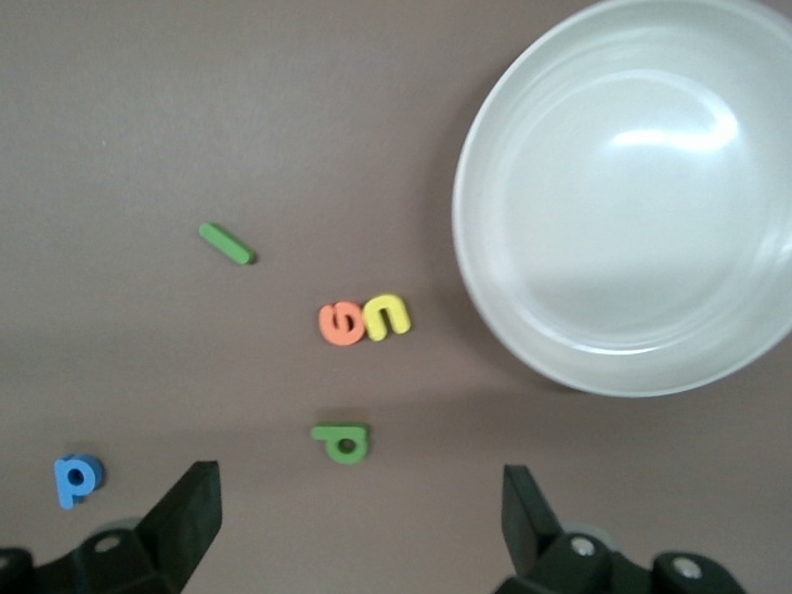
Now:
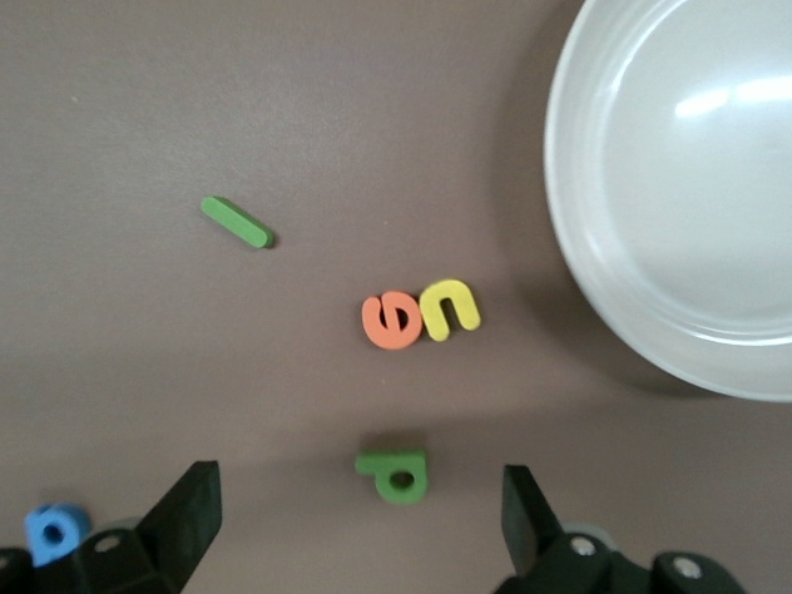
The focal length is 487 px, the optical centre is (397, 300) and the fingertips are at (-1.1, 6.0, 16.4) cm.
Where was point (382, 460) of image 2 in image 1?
[332, 430]
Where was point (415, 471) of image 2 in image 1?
[357, 439]
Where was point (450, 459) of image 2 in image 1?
[384, 431]
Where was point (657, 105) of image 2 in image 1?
[547, 169]
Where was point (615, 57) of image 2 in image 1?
[516, 134]
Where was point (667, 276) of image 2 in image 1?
[552, 300]
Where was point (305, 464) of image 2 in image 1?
[272, 430]
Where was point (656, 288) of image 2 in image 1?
[542, 309]
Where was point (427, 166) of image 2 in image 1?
[374, 207]
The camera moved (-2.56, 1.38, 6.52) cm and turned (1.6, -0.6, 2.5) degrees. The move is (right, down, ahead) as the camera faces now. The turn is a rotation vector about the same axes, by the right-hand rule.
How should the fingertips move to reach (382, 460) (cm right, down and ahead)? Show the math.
In image 1: (332, 430)
Lens distortion: small
With the camera's turn undone = (332, 430) rotated by (-1.6, 0.6, -2.5) degrees = (343, 447)
Parallax in x = 343 - 382 = -39 px
Pixels from centre = 343 - 397 = -54 px
Depth = (focal length × move right - pixels from centre × move ahead) / parallax = (487 × (-2.56) - (-54) × 6.52) / (-39) = (-1246.72 - (-352.08)) / (-39) = -894.64 / (-39) = 22.9 cm
Right of the camera = (x - centre x) × depth / focal length = (382 - 397) × 22.9 / 487 = -0.7 cm
Down from the camera = (y - centre y) × depth / focal length = (460 - 300) × 22.9 / 487 = 7.5 cm
From the fingertips = (right, down, depth) - fingertips = (-0.7, 7.5, 22.9) - (-1.1, 6.0, 16.4) = (0.4, 1.5, 6.5) cm
Between the fingers? no
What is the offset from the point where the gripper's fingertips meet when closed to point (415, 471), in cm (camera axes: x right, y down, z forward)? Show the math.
In image 1: (357, 439)
Lens distortion: small
With the camera's turn undone = (357, 439) rotated by (-1.6, 0.6, -2.5) degrees = (368, 455)
Parallax in x = 368 - 415 = -47 px
Pixels from centre = 368 - 397 = -29 px
Depth = (focal length × move right - pixels from centre × move ahead) / parallax = (487 × (-2.56) - (-29) × 6.52) / (-47) = (-1246.72 - (-189.08)) / (-47) = -1057.64 / (-47) = 22.5 cm
Right of the camera = (x - centre x) × depth / focal length = (415 - 397) × 22.5 / 487 = 0.8 cm
Down from the camera = (y - centre y) × depth / focal length = (471 - 300) × 22.5 / 487 = 7.9 cm
From the fingertips = (right, down, depth) - fingertips = (0.8, 7.9, 22.5) - (-1.1, 6.0, 16.4) = (1.9, 1.9, 6.1) cm
Between the fingers? no
